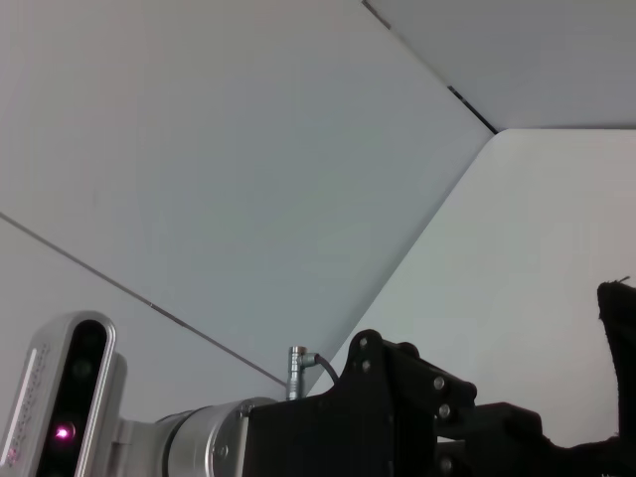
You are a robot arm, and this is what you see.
Estimate how far from the lens the point at (551, 307) is.
50.2 centimetres
At what distance from the camera does the point at (385, 205) appear?
72.6 centimetres
For the point at (110, 165) and the point at (563, 383), which is farther from the camera?
The point at (110, 165)
At what distance from the camera does the point at (63, 188) appear?
59.7 centimetres
Tell me the distance from the viewpoint to the point at (72, 75).
58.2 centimetres
